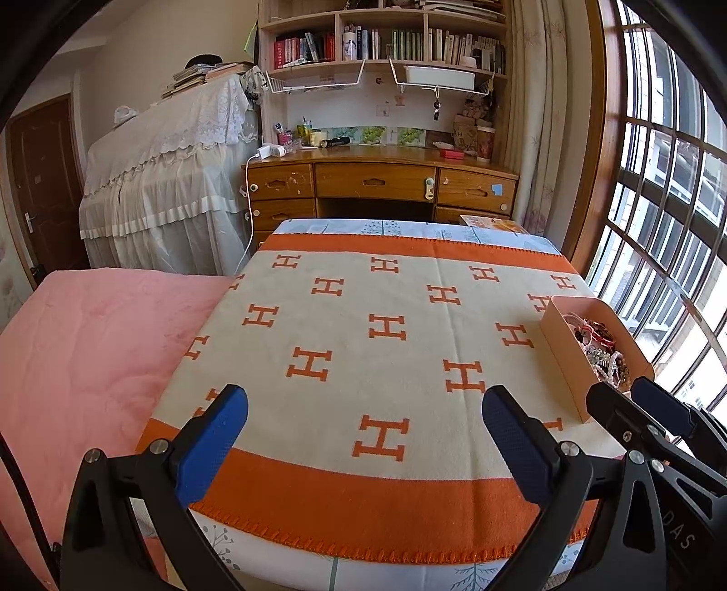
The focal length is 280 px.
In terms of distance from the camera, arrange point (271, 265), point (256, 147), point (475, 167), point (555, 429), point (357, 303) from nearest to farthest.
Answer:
point (555, 429)
point (357, 303)
point (271, 265)
point (475, 167)
point (256, 147)

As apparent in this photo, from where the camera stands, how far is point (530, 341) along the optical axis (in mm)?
323

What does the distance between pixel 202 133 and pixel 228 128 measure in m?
0.135

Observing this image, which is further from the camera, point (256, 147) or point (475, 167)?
point (256, 147)

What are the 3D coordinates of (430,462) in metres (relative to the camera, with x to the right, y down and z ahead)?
(0.061, 0.136, 0.216)

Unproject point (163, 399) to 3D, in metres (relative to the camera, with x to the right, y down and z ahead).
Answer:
(-0.235, 0.107, 0.258)

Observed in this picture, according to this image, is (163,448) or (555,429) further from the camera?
(555,429)

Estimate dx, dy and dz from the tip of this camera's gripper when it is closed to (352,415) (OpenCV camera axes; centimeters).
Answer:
(-0.8, 6.9, 12.8)

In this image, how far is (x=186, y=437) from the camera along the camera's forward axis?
0.230 ft

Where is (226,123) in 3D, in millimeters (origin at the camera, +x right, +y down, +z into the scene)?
(-633, -869, 989)

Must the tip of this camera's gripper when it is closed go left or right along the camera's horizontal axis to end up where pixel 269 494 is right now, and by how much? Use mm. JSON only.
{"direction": "left", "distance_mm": 79}

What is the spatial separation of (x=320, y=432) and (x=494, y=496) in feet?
0.565

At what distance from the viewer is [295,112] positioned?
1285mm

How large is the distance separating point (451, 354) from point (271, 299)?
0.264 metres

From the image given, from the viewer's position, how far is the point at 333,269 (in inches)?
18.06

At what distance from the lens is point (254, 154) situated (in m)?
1.187

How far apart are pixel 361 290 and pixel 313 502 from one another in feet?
0.964

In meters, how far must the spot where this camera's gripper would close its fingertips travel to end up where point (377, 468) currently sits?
0.134

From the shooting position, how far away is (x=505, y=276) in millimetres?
442

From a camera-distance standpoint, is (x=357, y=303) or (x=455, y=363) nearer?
(x=455, y=363)

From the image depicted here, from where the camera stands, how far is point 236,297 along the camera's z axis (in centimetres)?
40.5

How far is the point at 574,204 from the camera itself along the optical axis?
2.410ft

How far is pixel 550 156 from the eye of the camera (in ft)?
2.531

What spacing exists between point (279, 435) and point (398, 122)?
62.01 inches

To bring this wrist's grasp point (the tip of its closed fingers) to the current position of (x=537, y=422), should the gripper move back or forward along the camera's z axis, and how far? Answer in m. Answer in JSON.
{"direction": "back", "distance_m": 0.054}

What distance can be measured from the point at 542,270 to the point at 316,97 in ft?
4.842

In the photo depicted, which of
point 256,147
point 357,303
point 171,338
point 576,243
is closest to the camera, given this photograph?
point 357,303
